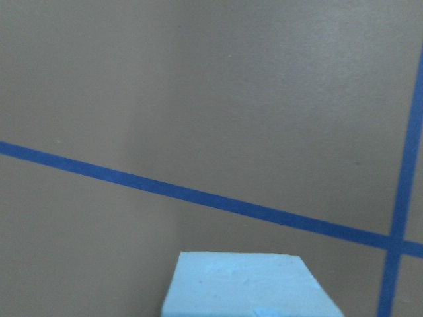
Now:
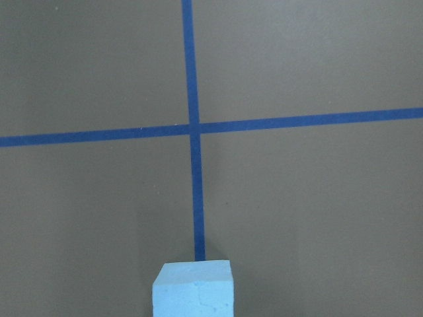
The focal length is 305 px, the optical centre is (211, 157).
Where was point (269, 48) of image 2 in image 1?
[17, 59]
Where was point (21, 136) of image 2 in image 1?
out of view
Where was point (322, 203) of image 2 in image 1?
[9, 251]
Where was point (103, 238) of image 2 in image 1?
out of view
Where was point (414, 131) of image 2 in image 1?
[136, 204]
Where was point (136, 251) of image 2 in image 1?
out of view
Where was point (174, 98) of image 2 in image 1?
out of view
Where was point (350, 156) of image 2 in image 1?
[56, 209]
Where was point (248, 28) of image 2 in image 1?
[3, 29]
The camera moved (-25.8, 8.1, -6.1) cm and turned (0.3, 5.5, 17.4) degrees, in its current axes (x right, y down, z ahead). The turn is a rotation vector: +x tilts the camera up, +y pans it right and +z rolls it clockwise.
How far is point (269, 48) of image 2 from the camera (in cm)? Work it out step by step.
Same point in image 1: (17, 59)
Lens distortion: small
Without the rotation = (17, 59) rotated by (-0.3, -5.5, -17.4) degrees = (-49, 125)
Parallax in x = -49 - 269 = -318 px
Pixels from centre = -49 - 211 = -260 px
Depth = (focal length * move right - pixels from centre * move ahead) / parallax = (305 * (-25.8) - (-260) * (-6.1)) / (-318) = (-7869 - 1586) / (-318) = -9455 / (-318) = 29.7 cm
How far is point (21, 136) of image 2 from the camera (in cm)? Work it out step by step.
Same point in image 1: out of view, so can't triangulate
Estimated depth ≈ 29.8 cm
